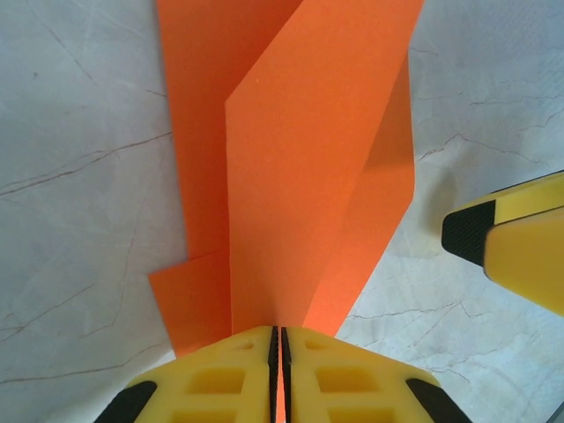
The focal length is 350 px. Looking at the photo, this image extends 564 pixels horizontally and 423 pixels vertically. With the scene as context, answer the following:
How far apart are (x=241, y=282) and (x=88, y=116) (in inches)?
2.08

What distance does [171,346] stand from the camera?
9.7 cm

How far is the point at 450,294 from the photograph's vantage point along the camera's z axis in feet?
0.569

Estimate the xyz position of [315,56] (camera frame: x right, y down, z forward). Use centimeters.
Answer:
(1.0, -3.9, 8.5)

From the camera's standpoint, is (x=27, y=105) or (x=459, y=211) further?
(x=459, y=211)

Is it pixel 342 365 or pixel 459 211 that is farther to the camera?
pixel 459 211

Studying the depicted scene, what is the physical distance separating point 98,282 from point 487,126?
0.180 m

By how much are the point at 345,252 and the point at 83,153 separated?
0.271 ft

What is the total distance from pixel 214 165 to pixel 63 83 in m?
0.039

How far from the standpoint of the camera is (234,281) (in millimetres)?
88

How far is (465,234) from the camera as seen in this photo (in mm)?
141

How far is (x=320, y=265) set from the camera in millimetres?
103

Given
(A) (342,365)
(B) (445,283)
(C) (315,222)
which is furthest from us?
(B) (445,283)

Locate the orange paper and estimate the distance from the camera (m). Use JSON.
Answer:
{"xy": [308, 176], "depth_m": 0.090}

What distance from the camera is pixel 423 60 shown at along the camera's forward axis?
136 millimetres

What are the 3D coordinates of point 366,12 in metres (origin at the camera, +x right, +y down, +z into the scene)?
(0.024, -0.053, 0.092)

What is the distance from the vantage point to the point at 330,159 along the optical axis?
0.094 meters

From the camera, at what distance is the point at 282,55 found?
0.081 metres
